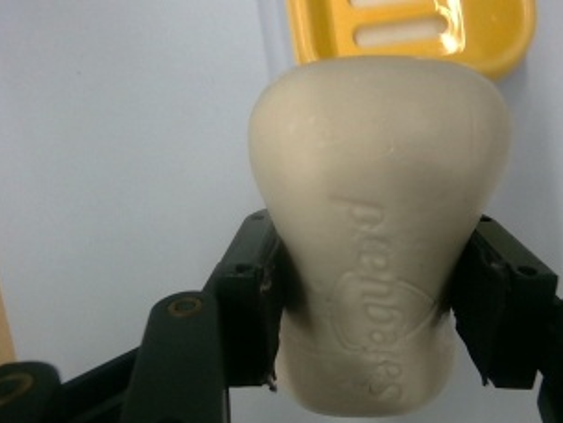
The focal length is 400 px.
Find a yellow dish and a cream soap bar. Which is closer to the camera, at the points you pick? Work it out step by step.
Yellow dish: at (475, 32), depth ≈ 17.1 cm
Cream soap bar: at (379, 130), depth ≈ 5.9 cm
Compare the depths: 5.9 < 17.1
Answer: cream soap bar
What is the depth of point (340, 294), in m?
0.073
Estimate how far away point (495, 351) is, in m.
0.068
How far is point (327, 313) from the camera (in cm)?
7.5
